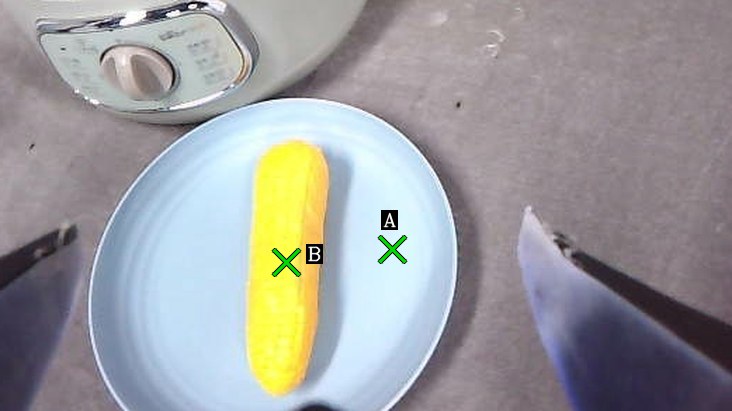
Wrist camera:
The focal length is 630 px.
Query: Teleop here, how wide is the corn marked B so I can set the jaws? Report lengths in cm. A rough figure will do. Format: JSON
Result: {"estimate_cm": 4}
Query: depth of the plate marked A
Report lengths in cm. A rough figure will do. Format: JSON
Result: {"estimate_cm": 34}
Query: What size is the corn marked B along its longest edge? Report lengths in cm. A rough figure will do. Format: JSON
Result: {"estimate_cm": 13}
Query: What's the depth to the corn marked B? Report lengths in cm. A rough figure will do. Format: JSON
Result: {"estimate_cm": 31}
